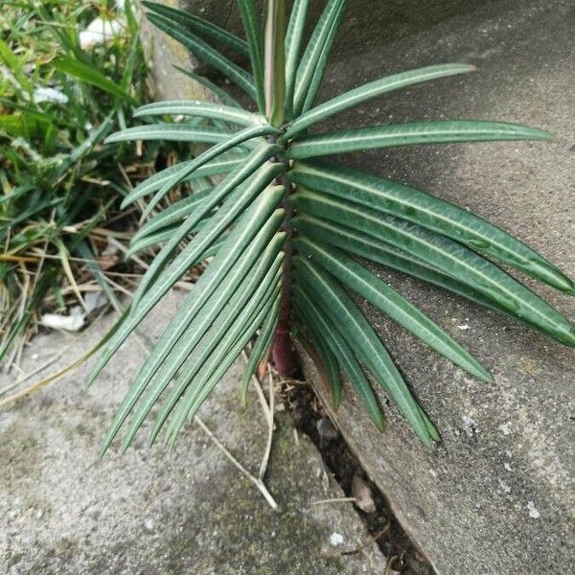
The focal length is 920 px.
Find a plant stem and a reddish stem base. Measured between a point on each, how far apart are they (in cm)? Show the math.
Plant stem: pixel (283, 326), depth ≈ 37.8 cm
Reddish stem base: pixel (284, 354), depth ≈ 39.6 cm
Offset in the image plane ≈ 1.3 cm
Depth offset = 39.6 − 37.8 = 1.8 cm
Distance = √(offset in the image plane² + depth offset²) = √(1.3² + 1.8²) = 2.2 cm
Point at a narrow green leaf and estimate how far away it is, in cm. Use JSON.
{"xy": [412, 137], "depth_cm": 28.7}
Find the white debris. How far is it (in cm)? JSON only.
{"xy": [65, 320], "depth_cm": 44.5}
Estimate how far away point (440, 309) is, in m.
0.323
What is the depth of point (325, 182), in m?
0.308
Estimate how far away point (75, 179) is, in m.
0.454
